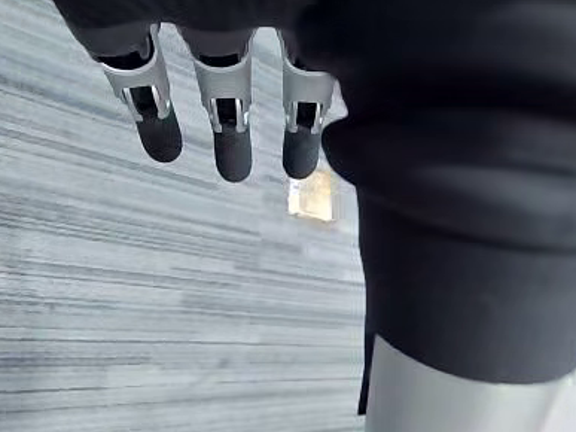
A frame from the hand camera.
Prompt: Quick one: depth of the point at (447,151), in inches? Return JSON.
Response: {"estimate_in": 2.1}

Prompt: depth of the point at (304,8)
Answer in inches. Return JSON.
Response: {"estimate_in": 2.7}

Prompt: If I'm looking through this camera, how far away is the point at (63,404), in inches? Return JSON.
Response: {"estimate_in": 23.3}

